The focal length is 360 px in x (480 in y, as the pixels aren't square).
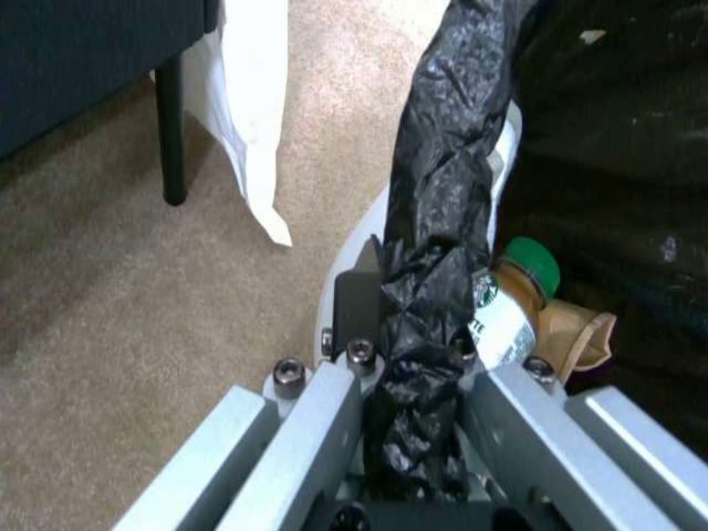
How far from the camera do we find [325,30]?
711 millimetres

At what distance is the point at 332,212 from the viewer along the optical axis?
0.547 m

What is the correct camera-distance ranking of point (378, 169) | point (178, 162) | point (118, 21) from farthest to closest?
1. point (378, 169)
2. point (178, 162)
3. point (118, 21)

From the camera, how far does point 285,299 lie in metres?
0.471

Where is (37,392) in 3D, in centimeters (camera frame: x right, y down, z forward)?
(-30.4, 9.2, 34.3)

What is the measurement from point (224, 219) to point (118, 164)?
137mm

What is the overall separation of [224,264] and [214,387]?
11.7 centimetres

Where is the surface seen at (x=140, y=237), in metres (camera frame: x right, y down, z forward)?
(-0.255, -0.024, 0.430)

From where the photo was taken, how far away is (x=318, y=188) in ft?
1.816

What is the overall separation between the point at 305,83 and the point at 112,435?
1.575ft

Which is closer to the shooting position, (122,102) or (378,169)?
(122,102)

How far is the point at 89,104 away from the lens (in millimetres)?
251

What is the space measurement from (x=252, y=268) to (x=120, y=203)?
0.544ft

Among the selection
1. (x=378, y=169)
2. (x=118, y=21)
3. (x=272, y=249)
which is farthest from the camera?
(x=378, y=169)

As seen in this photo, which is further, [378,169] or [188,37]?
[378,169]

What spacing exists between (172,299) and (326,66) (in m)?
0.424

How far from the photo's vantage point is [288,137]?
0.569 m

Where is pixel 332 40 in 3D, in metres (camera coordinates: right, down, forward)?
(-0.041, -0.330, 0.703)

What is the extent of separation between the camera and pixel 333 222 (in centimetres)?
54.0

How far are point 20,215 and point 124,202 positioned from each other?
3.84 inches

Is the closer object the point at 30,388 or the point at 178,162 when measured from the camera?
the point at 30,388

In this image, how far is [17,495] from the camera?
1.026 feet

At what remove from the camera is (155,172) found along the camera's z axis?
464 mm
